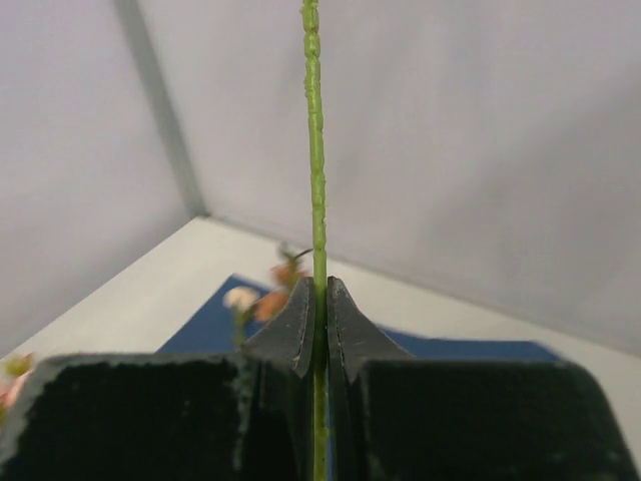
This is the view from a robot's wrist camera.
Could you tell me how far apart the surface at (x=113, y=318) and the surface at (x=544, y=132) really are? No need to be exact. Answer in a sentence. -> Between the surface at (x=113, y=318) and the surface at (x=544, y=132), the distance is 66cm.
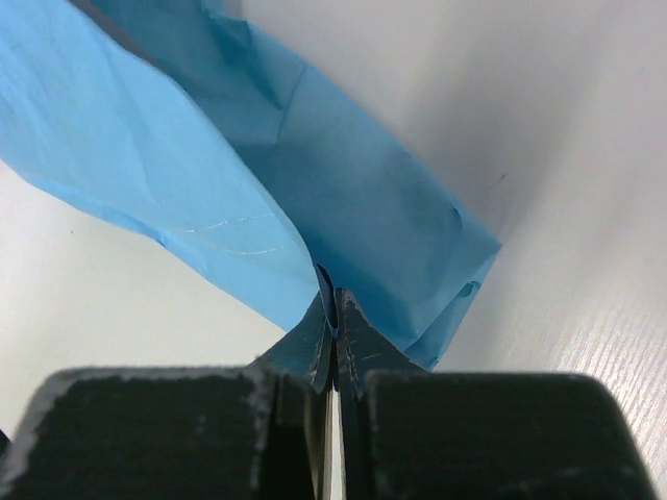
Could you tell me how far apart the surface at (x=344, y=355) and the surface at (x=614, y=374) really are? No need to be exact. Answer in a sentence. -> Between the surface at (x=344, y=355) and the surface at (x=614, y=374), the distance is 14cm.
